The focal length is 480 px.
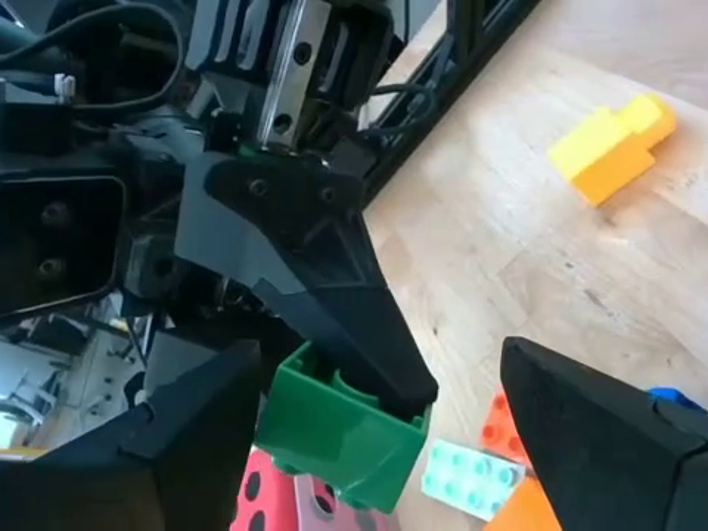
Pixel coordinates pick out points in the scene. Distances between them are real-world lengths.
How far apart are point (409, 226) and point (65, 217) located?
1.051ft

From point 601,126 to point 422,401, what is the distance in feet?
0.755

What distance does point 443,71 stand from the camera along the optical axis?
0.451 metres

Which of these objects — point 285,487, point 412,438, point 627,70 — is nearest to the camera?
point 412,438

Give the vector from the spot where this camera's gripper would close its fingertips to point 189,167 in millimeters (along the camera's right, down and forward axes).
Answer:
(-48, -46, 12)

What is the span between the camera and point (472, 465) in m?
0.258

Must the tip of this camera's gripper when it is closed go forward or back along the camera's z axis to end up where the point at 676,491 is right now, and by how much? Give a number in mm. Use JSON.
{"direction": "back", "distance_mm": 50}

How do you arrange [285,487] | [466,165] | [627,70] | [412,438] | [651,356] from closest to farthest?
[412,438]
[651,356]
[285,487]
[627,70]
[466,165]

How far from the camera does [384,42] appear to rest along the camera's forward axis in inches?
5.79

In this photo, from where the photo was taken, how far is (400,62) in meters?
0.585

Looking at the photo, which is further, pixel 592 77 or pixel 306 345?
pixel 592 77

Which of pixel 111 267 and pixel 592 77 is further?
pixel 592 77

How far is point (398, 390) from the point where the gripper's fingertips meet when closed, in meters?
0.013

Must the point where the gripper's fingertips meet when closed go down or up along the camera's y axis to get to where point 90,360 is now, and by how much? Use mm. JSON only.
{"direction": "down", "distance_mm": 850}

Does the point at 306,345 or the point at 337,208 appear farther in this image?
the point at 337,208

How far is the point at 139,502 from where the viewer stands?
0.177 feet

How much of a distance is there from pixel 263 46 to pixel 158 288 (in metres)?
0.078

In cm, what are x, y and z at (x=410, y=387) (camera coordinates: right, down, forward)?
(1.2, 2.5, 9.9)

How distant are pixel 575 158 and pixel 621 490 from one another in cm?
23.4

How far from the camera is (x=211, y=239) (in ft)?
0.397

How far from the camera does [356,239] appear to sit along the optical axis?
0.131 m

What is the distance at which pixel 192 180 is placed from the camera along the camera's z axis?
0.120m

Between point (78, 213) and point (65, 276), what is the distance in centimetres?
1.9

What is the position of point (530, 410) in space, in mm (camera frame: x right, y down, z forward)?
(34, 28, 95)

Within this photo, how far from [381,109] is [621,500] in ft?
1.656

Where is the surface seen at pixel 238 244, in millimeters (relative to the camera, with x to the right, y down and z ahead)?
(-29, -5, 119)

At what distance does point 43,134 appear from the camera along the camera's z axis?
123mm
